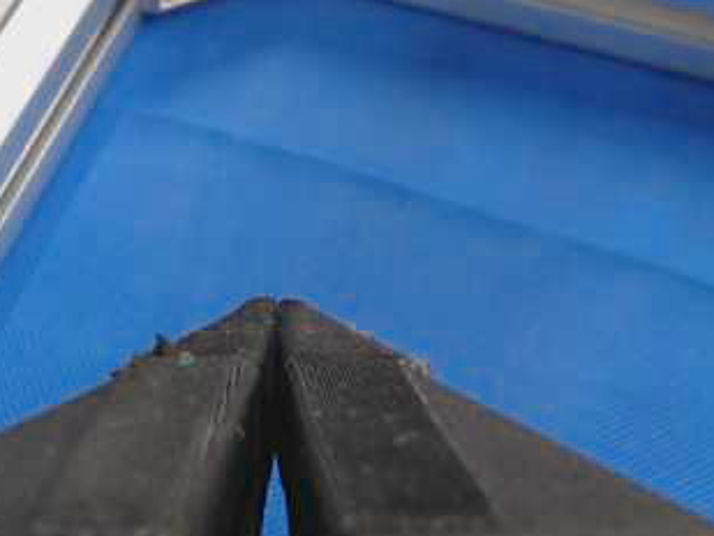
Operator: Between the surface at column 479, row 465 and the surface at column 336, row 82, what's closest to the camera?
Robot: surface at column 479, row 465
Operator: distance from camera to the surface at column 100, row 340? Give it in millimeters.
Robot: 269
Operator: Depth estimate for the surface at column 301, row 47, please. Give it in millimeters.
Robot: 327
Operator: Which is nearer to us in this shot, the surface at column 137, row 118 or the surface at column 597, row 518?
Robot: surface at column 597, row 518
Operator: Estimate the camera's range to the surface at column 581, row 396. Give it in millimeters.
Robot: 272
